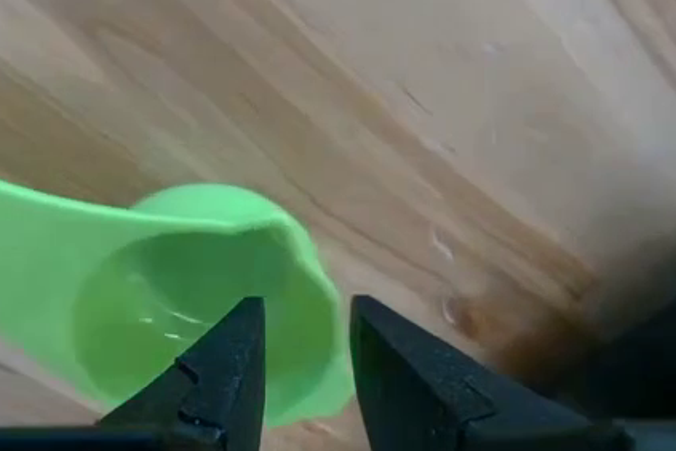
Depth aside, aligning with the green measuring cup at (99, 282) needs a move of 2 in left and 0 in up.
